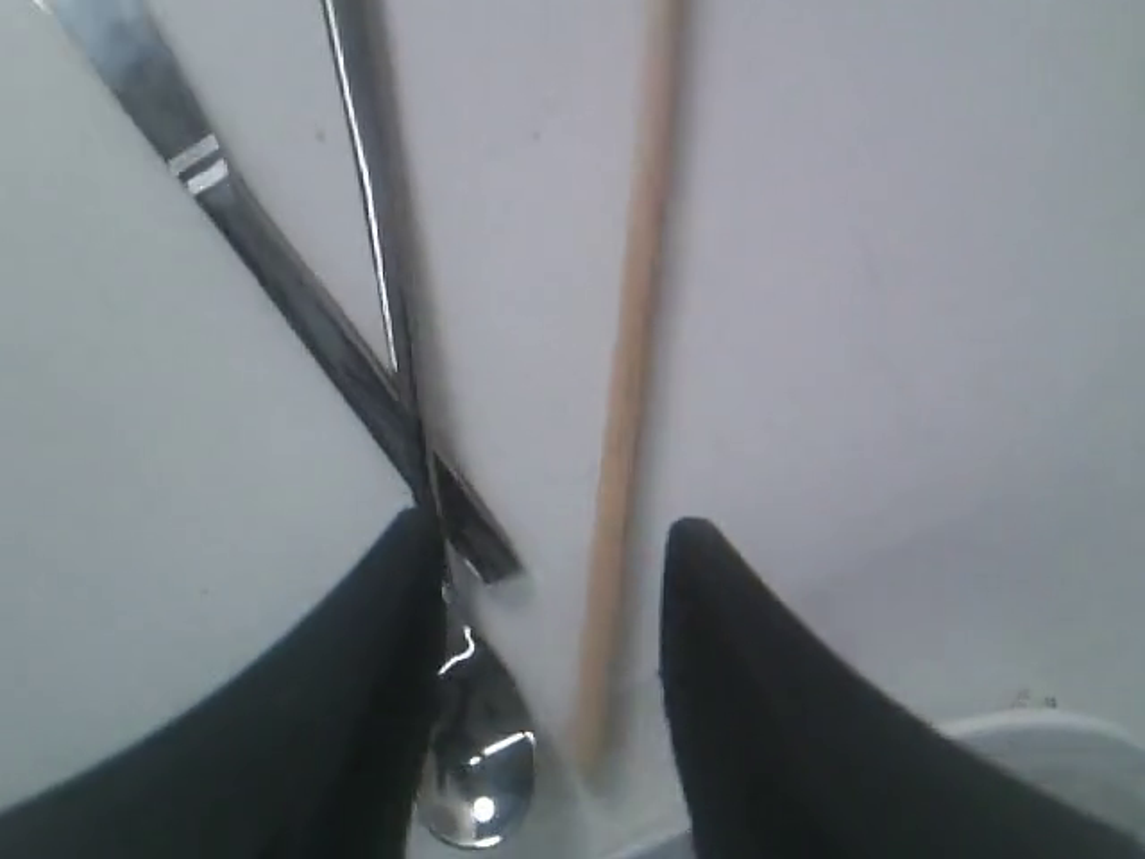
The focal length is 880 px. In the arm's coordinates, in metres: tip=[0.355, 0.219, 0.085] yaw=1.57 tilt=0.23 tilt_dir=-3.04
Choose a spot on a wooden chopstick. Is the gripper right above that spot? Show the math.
Wooden chopstick: pixel (632, 357)
Spot straight below the gripper: (579, 479)
Gap right in the picture: about 0.012 m
Gap up in the picture: about 0.031 m
Picture right, in the arm's axes = (cos(yaw), sin(yaw)) = (cos(1.57), sin(1.57)) = (0.001, 1.000)
Picture up, in the arm's axes = (-sin(yaw), cos(yaw)) = (-1.000, 0.001)
Move = gap right * picture right + gap up * picture up = 0.012 * (0.001, 1.000) + 0.031 * (-1.000, 0.001) = (-0.031, 0.012) m
Target = tip + move = (0.355, 0.219) + (-0.031, 0.012) = (0.324, 0.231) m
Distance to move = sqrt((-0.031)^2 + 0.012^2) = 0.033 m
Lined up (within 0.02 m)? 0.033 >= 0.02, so no
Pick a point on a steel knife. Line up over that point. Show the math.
Steel knife: pixel (269, 269)
Spot straight below the gripper: (579, 479)
Gap right in the picture: about -0.072 m
Gap up in the picture: about 0.050 m
Picture right, in the arm's axes = (cos(yaw), sin(yaw)) = (cos(1.57), sin(1.57)) = (0.001, 1.000)
Picture up, in the arm's axes = (-sin(yaw), cos(yaw)) = (-1.000, 0.001)
Move = gap right * picture right + gap up * picture up = -0.072 * (0.001, 1.000) + 0.050 * (-1.000, 0.001) = (-0.050, -0.072) m
Target = tip + move = (0.355, 0.219) + (-0.050, -0.072) = (0.305, 0.147) m
Distance to move = sqrt((-0.050)^2 + (-0.072)^2) = 0.088 m
Lined up before the move (within 0.02 m)? 0.088 >= 0.02, so no
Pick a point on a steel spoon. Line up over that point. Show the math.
Steel spoon: pixel (480, 770)
Spot straight below the gripper: (579, 479)
Gap right in the picture: about -0.023 m
Gap up in the picture: about -0.069 m
Picture right, in the arm's axes = (cos(yaw), sin(yaw)) = (cos(1.57), sin(1.57)) = (0.001, 1.000)
Picture up, in the arm's axes = (-sin(yaw), cos(yaw)) = (-1.000, 0.001)
Move = gap right * picture right + gap up * picture up = -0.023 * (0.001, 1.000) + (-0.069) * (-1.000, 0.001) = (0.069, -0.023) m
Target = tip + move = (0.355, 0.219) + (0.069, -0.023) = (0.424, 0.196) m
Distance to move = sqrt(0.069^2 + (-0.023)^2) = 0.073 m
Lined up before the move (within 0.02 m)? 0.073 >= 0.02, so no
